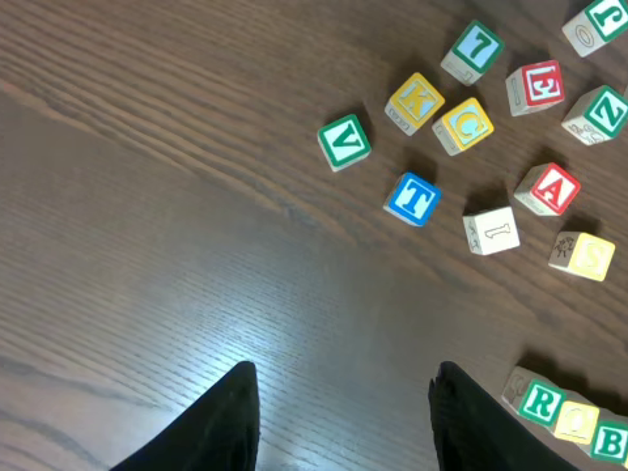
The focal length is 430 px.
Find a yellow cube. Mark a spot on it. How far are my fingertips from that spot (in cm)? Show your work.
Where the fingertips would meet: pixel (337, 386), depth ≈ 9.5 cm
Yellow cube: pixel (462, 128), depth ≈ 30.7 cm
Ahead = object depth − fingertip depth = 30.7 − 9.5 = 21.2 cm
Right of the fingertips ≈ 8.8 cm
Down from the fingertips ≈ -11.1 cm
Distance = √(ahead² + right² + down²) = √(21.2² + 8.8² + (-11.1)²) = 25.5 cm
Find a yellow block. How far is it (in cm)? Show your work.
Pixel: (593, 254)
Edges: (585, 276), (598, 238)
Size in pixels = √((598 − 585)² + (276 − 238)²) = 40 px
Physical size ≈ 3.0 cm
Depth = focal length × physical size ÷ size in pixels = 430 × 3.0 ÷ 40 = 32.2 cm
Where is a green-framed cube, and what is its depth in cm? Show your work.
Pixel: (343, 139)
Edges: (333, 121), (354, 162)
Size in pixels = √((354 − 333)² + (162 − 121)²) = 46 px
Physical size ≈ 3.3 cm
Depth = focal length × physical size ÷ size in pixels = 430 × 3.3 ÷ 46 = 30.8 cm
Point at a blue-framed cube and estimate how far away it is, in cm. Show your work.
Pixel: (415, 195)
Edges: (402, 219), (425, 180)
Size in pixels = √((425 − 402)² + (219 − 180)²) = 45 px
Physical size ≈ 3.2 cm
Depth = focal length × physical size ÷ size in pixels = 430 × 3.2 ÷ 45 = 30.6 cm
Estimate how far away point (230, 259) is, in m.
0.34
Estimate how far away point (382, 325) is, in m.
0.34
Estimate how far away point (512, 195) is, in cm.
34.2
